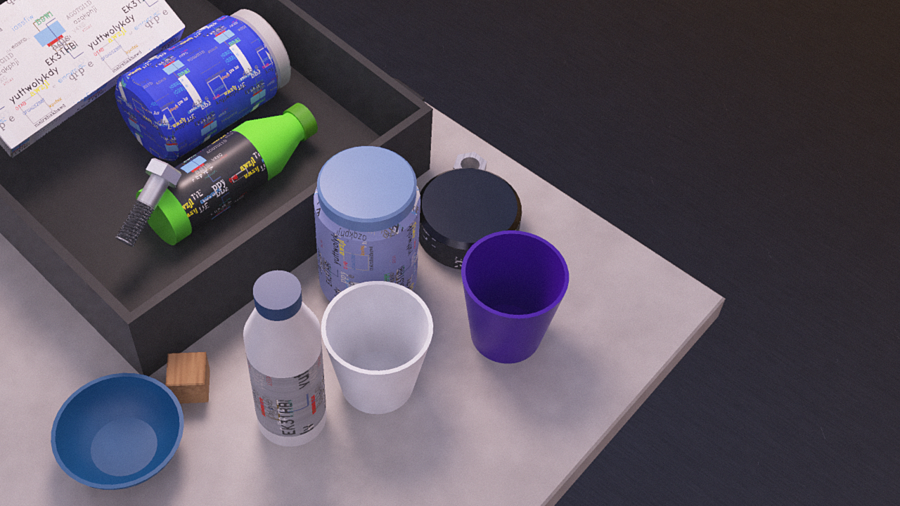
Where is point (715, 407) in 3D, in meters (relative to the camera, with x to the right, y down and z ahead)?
(0.439, 0.256, 1.996)

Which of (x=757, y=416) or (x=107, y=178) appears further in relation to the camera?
(x=757, y=416)

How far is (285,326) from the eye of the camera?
76.5 cm

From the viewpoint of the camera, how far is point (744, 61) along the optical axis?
249.0 cm

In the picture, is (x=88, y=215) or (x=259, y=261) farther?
(x=88, y=215)

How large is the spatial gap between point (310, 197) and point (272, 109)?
0.176 metres

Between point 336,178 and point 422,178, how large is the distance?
0.173 meters

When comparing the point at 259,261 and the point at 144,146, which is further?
the point at 144,146

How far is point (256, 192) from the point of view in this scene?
1.006m

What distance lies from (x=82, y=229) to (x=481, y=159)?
333mm

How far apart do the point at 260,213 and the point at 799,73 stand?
175.4 cm

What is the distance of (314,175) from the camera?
3.346 ft

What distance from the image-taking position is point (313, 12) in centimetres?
251.6

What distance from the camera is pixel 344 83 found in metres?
1.042

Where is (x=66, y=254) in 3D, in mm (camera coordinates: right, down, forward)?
(-277, 1, 871)

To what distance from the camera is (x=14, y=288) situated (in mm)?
941

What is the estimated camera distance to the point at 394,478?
860 mm

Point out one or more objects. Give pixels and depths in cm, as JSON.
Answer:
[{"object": "bowl", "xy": [117, 431], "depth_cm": 86.7}, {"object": "jar", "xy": [366, 220], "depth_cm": 84.5}]
